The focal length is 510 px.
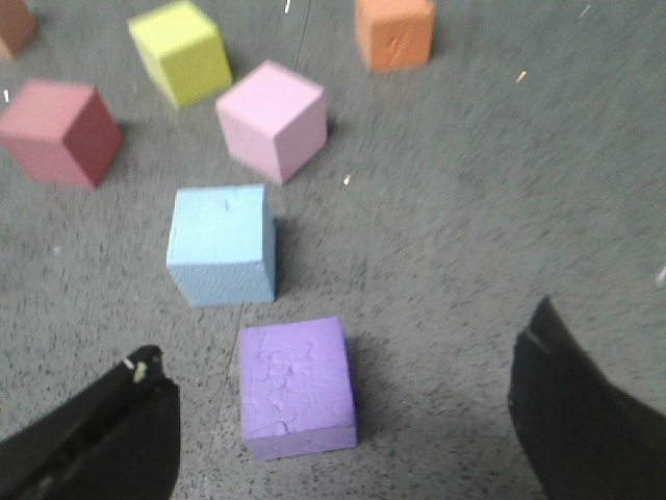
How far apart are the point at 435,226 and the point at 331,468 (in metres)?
0.189

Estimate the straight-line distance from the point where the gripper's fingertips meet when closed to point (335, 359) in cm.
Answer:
16.7

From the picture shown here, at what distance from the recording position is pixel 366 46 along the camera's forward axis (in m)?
0.486

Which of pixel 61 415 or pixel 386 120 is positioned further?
pixel 386 120

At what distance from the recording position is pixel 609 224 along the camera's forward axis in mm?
389

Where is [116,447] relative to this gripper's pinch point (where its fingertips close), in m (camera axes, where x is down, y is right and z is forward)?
(0.004, -0.040, -0.027)

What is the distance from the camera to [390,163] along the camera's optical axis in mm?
433

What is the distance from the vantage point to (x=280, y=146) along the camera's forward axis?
39.1 centimetres

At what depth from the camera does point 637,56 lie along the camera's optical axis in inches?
19.40

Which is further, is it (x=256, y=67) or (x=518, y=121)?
(x=256, y=67)

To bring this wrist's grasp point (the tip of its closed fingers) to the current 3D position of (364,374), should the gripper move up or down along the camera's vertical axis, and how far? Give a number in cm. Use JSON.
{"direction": "down", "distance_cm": 5.7}

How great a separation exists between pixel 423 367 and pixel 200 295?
0.158 meters

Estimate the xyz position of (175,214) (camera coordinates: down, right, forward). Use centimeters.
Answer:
(-1.6, -10.2, 33.9)

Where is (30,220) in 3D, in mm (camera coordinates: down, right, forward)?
(-14, -240, 416)

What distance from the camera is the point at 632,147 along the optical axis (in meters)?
0.430

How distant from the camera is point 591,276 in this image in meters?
0.366

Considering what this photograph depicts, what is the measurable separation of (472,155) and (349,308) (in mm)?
176

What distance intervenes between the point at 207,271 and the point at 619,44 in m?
0.454

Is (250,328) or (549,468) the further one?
(250,328)

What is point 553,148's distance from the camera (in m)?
0.433

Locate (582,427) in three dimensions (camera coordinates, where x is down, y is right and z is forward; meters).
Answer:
(0.032, 0.042, 0.086)

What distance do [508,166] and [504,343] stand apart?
0.157m

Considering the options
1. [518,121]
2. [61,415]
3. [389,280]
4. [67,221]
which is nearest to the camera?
[61,415]

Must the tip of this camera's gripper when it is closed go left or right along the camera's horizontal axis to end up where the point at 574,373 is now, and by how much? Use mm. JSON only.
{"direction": "right", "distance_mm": 41}

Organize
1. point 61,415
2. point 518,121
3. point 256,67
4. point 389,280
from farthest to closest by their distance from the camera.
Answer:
point 256,67 → point 518,121 → point 389,280 → point 61,415

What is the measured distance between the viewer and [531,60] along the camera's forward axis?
49.7 cm

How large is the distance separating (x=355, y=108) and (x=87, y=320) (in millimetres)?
283
